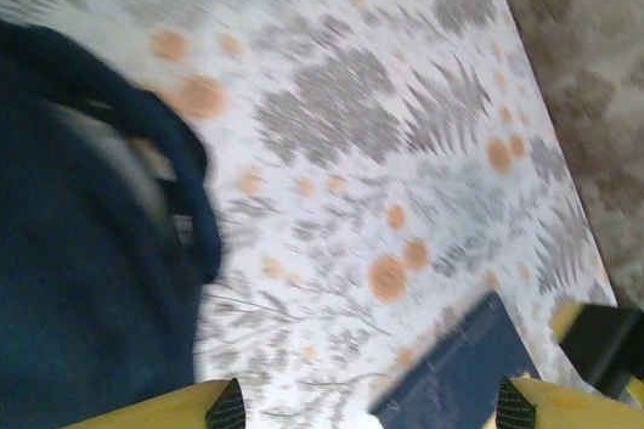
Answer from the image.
Q1. What forward advance puts the fingertips level with the flower-printed table cloth seen at 371,94?
(a) 36.7 cm
(b) 19.8 cm
A1. a

